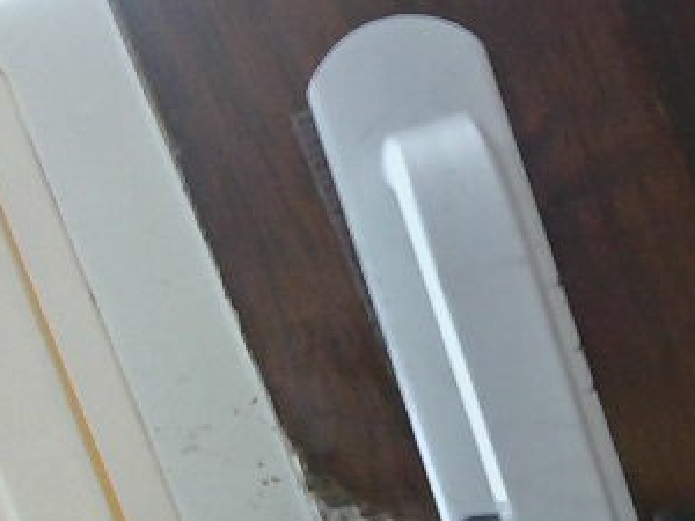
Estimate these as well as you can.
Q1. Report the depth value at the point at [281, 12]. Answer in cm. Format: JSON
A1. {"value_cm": 18}

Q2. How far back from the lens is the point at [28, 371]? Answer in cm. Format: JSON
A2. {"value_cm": 25}

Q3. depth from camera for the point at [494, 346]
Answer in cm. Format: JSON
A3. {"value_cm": 14}

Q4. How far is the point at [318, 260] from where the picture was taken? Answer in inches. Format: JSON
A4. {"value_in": 7}

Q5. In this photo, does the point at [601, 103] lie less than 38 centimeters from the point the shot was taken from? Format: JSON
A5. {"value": true}

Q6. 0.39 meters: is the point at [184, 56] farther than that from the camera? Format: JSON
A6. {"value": false}

